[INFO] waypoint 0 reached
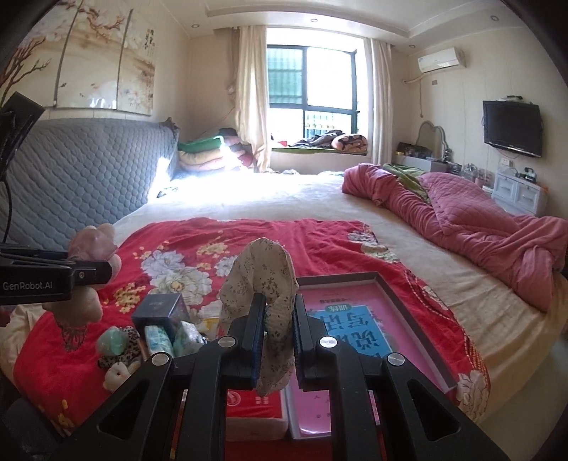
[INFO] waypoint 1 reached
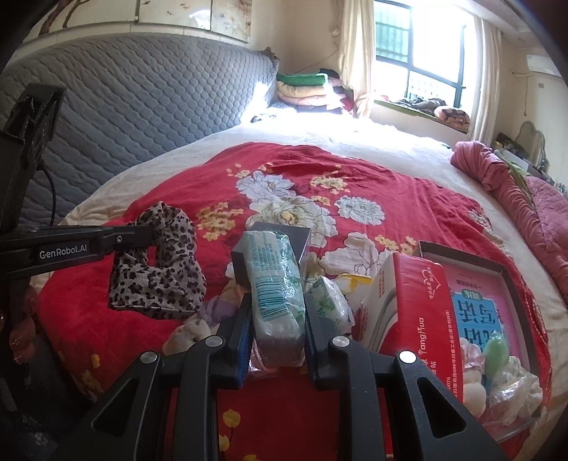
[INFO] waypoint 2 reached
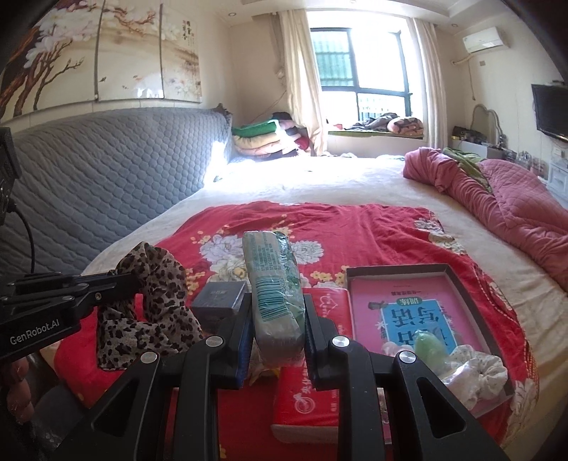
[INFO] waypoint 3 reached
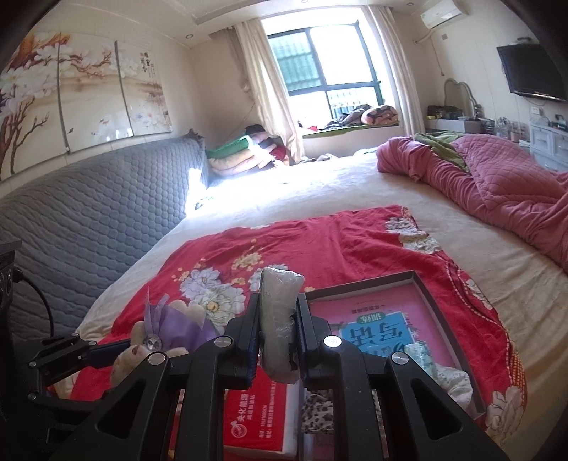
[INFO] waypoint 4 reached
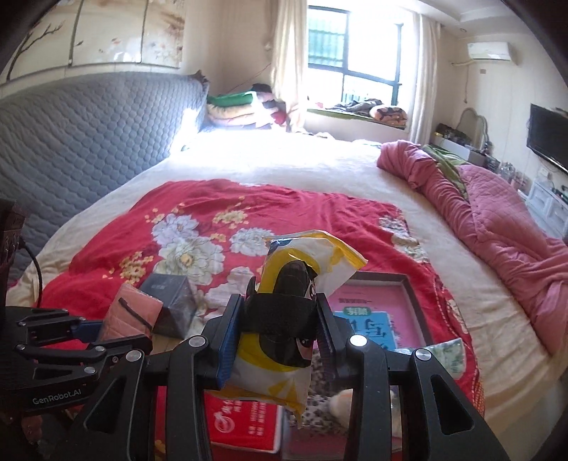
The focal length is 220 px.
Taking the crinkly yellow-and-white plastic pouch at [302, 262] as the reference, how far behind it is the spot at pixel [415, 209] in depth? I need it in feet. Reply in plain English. The depth of the spot at pixel [415, 209] exceeds that of the crinkly yellow-and-white plastic pouch at [302, 262] by 1.9 feet.
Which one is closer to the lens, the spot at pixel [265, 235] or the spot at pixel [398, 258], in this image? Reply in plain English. Depth-wise, of the spot at pixel [265, 235] and the spot at pixel [398, 258], the nearer is the spot at pixel [398, 258].
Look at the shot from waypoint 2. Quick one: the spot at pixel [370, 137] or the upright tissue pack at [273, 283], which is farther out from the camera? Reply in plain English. Given the upright tissue pack at [273, 283] and the spot at pixel [370, 137], the farther one from the lens is the spot at pixel [370, 137].
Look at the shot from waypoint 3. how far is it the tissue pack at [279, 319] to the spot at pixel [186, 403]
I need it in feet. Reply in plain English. The tissue pack at [279, 319] and the spot at pixel [186, 403] are 0.2 feet apart.
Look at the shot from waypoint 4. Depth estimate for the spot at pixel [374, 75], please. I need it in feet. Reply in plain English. From the look of it, the spot at pixel [374, 75] is 8.2 feet from the camera.
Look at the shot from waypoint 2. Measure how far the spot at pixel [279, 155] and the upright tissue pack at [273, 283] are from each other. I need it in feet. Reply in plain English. The estimated distance from the upright tissue pack at [273, 283] to the spot at pixel [279, 155] is 6.4 feet.
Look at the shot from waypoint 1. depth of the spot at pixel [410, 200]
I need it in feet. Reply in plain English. Seen from the camera, the spot at pixel [410, 200] lies at a depth of 1.5 feet.
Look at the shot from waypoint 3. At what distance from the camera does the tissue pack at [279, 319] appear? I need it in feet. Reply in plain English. Measured from the camera, the tissue pack at [279, 319] is 0.3 feet away.
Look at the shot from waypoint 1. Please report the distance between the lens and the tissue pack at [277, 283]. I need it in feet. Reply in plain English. The camera is separated from the tissue pack at [277, 283] by 0.4 feet.
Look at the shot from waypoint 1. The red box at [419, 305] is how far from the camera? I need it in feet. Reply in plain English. The estimated depth of the red box at [419, 305] from the camera is 0.5 feet.
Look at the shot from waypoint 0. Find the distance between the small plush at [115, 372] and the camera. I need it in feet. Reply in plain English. The image puts the small plush at [115, 372] at a depth of 0.6 feet.
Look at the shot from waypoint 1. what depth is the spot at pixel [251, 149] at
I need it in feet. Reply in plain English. The distance from the camera to the spot at pixel [251, 149] is 2.1 feet.
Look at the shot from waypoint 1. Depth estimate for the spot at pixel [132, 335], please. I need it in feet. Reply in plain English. The spot at pixel [132, 335] is at a depth of 0.6 feet.
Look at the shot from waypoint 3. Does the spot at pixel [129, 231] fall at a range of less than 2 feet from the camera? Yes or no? No
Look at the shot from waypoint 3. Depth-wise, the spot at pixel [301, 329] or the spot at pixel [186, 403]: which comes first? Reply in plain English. Comparing the spot at pixel [301, 329] and the spot at pixel [186, 403], the smaller distance from the camera belongs to the spot at pixel [186, 403].
